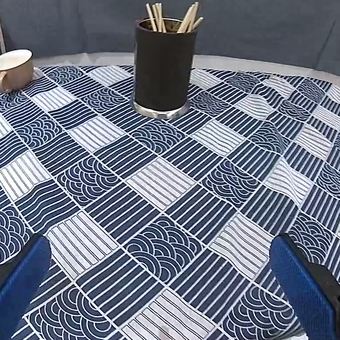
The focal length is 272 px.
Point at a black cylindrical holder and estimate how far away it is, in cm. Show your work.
Location: (164, 68)
Endpoints: (134, 67), (191, 69)
Size in pixels = √((191 − 134)² + (69 − 67)²) = 57 px
Real size ≈ 9.8 cm
Distance from the camera = focal length × real size / size in pixels = 272 × 9.8 / 57 = 46.8 cm
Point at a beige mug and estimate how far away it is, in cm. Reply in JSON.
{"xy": [13, 70], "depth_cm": 49.2}
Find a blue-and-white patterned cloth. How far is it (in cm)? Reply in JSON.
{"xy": [159, 181], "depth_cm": 39.5}
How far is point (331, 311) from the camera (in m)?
0.062
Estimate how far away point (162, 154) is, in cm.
43.4
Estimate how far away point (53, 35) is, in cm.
62.3
